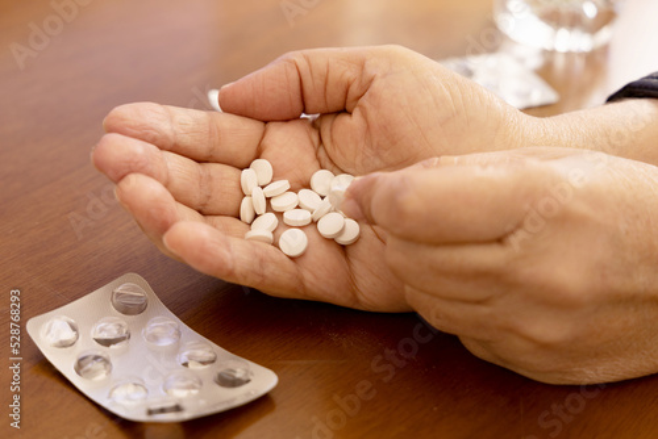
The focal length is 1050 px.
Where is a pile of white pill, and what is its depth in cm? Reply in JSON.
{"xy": [295, 208], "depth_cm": 38.7}
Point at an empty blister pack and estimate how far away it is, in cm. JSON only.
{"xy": [144, 358], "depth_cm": 33.6}
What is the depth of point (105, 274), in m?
0.37
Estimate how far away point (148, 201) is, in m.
0.34
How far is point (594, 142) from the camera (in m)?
0.41
